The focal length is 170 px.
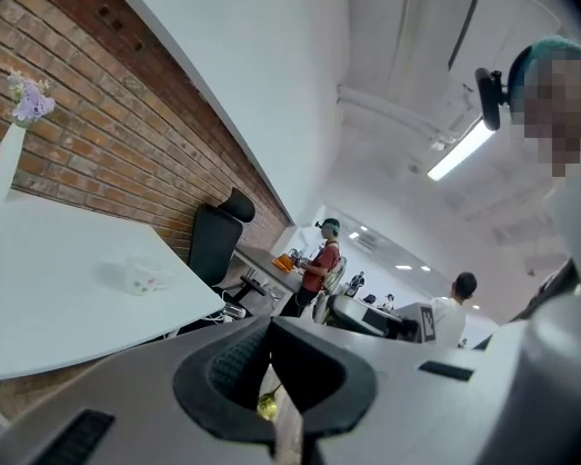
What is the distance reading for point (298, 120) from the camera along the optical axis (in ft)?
4.17

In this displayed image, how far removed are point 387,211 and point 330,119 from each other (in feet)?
7.08

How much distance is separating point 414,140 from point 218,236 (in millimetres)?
2753

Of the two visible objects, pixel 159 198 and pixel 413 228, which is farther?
pixel 413 228

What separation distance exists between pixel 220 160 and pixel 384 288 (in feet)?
17.96

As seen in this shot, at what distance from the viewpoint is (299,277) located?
86.13 inches

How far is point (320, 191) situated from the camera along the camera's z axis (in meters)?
3.43

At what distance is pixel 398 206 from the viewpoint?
10.254 feet

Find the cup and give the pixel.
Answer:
(142, 275)

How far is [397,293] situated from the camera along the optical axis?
4.63m

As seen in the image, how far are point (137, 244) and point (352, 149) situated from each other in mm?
3553

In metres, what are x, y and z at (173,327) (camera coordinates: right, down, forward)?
(-0.284, 0.239, 0.323)

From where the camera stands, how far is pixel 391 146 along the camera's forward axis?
7.748 feet

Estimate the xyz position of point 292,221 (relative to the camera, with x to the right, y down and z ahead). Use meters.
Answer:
(0.042, -0.190, 3.012)

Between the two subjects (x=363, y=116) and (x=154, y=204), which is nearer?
(x=154, y=204)

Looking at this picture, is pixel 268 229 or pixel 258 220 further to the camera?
pixel 268 229

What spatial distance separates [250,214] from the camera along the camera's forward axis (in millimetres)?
1234

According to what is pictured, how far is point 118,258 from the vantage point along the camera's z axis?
0.37 metres
